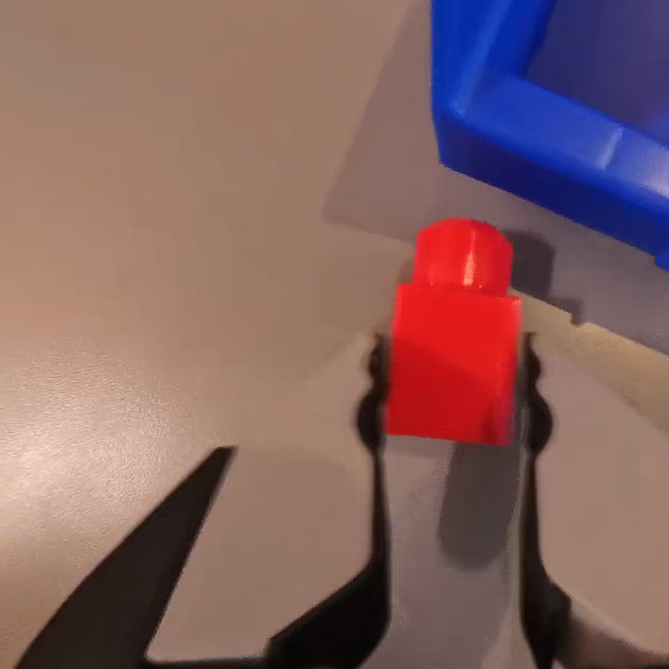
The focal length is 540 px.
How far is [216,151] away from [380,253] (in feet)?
0.192

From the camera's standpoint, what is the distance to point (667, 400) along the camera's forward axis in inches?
5.82

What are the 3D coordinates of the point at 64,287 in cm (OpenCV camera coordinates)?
(-7.7, -1.2, 18.9)

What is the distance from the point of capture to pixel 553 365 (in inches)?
4.32

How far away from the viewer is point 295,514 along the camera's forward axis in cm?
8.2

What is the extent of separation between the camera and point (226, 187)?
0.601ft

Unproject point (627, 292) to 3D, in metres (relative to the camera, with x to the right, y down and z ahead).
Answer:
(0.091, -0.013, 0.154)

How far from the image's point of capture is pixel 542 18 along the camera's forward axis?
15.9 cm

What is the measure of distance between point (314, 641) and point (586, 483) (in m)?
0.046

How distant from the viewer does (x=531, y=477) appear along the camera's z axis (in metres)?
0.083

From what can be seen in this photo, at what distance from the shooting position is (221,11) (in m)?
0.190

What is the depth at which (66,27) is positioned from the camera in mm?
199

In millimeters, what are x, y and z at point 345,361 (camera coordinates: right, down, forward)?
(4, 7, 121)

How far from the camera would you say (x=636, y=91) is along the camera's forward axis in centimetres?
16.0
